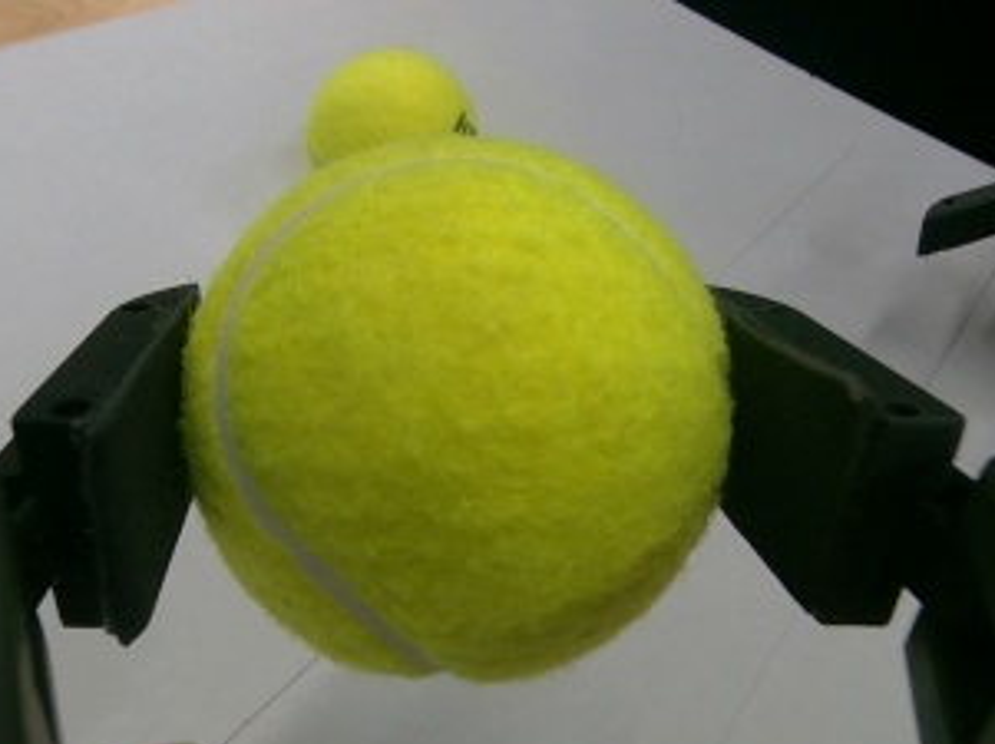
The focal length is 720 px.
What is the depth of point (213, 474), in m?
0.089
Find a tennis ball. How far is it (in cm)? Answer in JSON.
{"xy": [454, 414], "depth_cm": 7.6}
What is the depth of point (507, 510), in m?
0.077
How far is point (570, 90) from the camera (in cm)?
39.2
